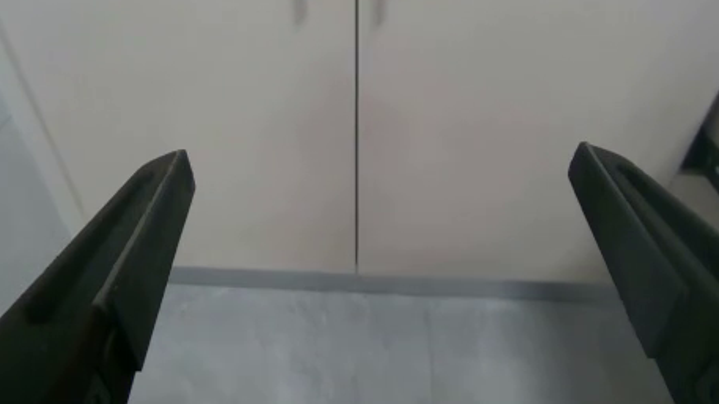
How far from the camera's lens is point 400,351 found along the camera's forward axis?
86.6 cm

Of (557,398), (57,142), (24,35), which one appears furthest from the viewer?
(557,398)

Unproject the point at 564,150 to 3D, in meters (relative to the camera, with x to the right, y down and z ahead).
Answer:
(0.257, -0.066, 0.652)

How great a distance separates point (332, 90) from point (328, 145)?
0.273 feet

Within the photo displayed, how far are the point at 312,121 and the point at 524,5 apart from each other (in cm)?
27.4

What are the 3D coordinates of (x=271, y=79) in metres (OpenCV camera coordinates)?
(-0.104, -0.143, 0.593)

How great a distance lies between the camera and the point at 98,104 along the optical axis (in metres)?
0.618

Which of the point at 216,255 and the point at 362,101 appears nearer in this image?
the point at 362,101

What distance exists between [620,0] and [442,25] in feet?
0.590

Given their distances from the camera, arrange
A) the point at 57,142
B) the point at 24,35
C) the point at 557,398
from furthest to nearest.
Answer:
the point at 557,398
the point at 57,142
the point at 24,35

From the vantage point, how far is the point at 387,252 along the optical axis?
803 millimetres

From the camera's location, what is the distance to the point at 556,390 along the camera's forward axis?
0.819 meters

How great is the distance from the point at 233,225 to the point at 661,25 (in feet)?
1.961

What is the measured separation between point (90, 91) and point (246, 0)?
0.235 m

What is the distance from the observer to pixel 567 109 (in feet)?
2.008

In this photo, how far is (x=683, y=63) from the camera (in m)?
0.566

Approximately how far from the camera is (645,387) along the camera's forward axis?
2.690ft

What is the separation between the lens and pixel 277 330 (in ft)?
2.912

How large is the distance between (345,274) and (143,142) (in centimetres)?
37.2

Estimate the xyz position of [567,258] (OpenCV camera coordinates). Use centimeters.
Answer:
(31.9, 8.7, 80.2)

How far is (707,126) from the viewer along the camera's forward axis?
63.1 cm

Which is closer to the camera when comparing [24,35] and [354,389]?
[24,35]

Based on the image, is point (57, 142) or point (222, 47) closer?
point (222, 47)
